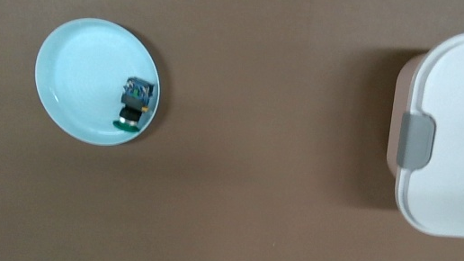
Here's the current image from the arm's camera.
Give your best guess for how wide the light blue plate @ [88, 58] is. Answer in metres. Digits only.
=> 0.180
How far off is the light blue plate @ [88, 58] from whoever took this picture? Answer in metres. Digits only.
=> 0.516
